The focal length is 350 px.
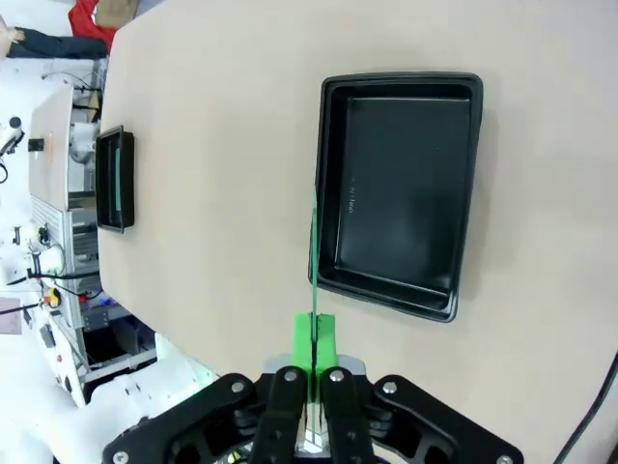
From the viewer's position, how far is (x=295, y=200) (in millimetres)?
358

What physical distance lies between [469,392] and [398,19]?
348 mm

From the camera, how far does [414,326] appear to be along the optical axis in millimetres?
298

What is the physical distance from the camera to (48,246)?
1527 millimetres

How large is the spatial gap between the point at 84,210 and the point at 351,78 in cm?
168.1

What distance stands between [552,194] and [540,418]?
195 millimetres

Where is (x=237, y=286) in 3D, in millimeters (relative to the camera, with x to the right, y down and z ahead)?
(-91, 58, 426)

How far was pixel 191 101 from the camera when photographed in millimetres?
441

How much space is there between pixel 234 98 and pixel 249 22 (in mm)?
101

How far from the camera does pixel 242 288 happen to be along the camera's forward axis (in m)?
0.42

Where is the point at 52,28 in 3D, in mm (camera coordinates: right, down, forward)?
(-2301, -1897, 2031)

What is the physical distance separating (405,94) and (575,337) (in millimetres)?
250

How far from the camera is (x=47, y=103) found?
1.44m

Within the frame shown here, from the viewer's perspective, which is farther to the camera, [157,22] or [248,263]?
[157,22]

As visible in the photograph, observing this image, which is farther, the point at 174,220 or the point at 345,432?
the point at 174,220

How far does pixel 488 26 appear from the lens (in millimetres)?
223

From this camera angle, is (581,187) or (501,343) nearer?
(581,187)

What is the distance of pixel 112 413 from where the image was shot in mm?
585

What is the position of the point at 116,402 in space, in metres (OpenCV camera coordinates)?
(-0.414, 0.347, 0.603)

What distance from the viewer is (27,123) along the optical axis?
2.16 meters

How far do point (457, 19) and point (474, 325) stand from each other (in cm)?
26.5

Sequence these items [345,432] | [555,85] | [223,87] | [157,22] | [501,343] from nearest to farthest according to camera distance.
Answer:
[345,432], [555,85], [501,343], [223,87], [157,22]

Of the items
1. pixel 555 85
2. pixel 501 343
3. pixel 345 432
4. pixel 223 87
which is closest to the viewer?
pixel 345 432
